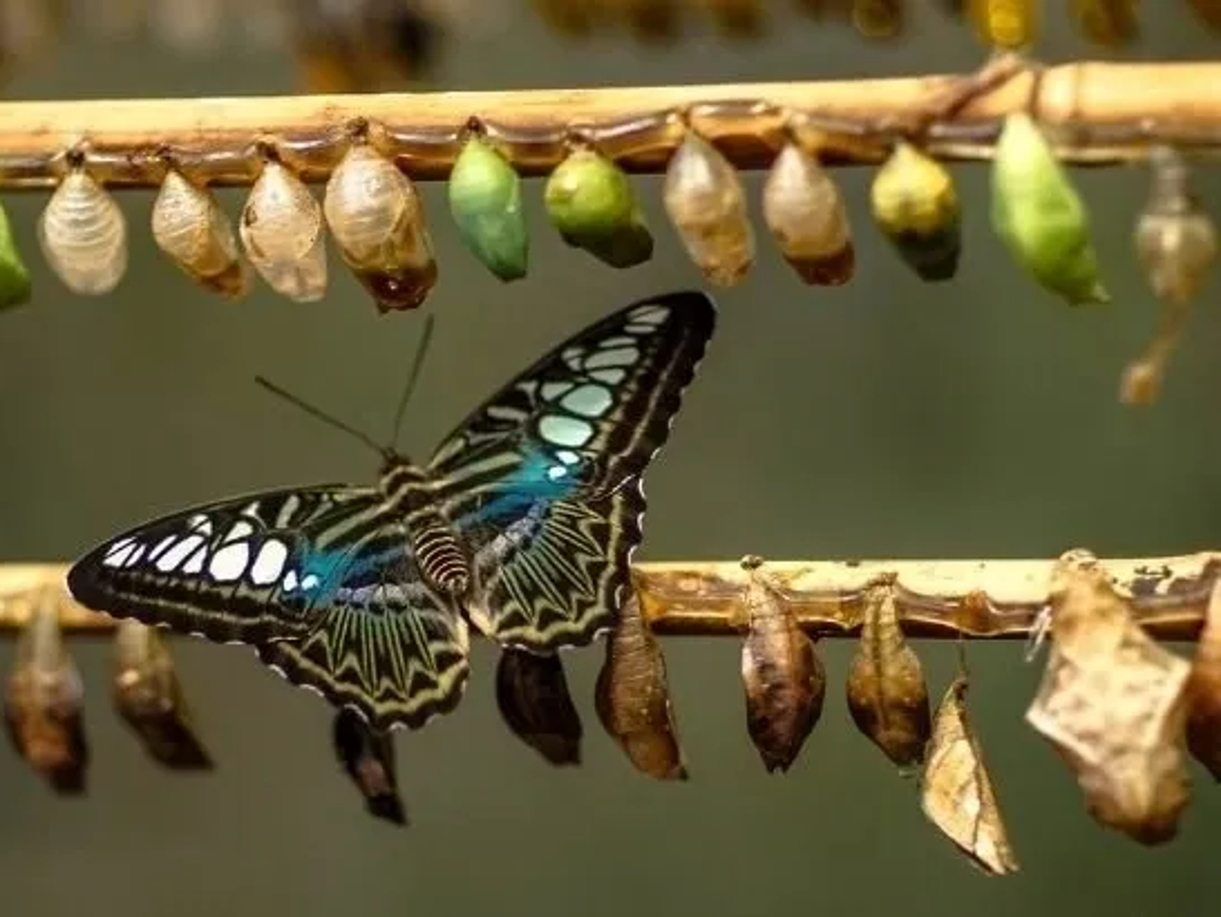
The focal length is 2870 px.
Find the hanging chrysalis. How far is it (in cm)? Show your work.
Position in the image: (1114, 705)
Endpoints: (1070, 553), (1155, 844)
Size in pixels = sqrt((1155 - 1070)^2 + (844 - 553)^2) = 303 px
Actual size: about 4.0 cm
Distance = focal length * actual size / size in pixels = 2870 * 4.0 / 303 = 37.9 cm
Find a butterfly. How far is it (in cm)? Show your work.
Position in the image: (434, 533)
Endpoints: (95, 609), (712, 332)
Size in pixels = sqrt((712 - 95)^2 + (609 - 332)^2) = 676 px
Actual size: about 9.7 cm
Distance = focal length * actual size / size in pixels = 2870 * 9.7 / 676 = 41.2 cm
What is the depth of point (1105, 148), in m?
0.381
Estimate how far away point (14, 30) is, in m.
0.538
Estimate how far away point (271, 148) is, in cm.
40.9
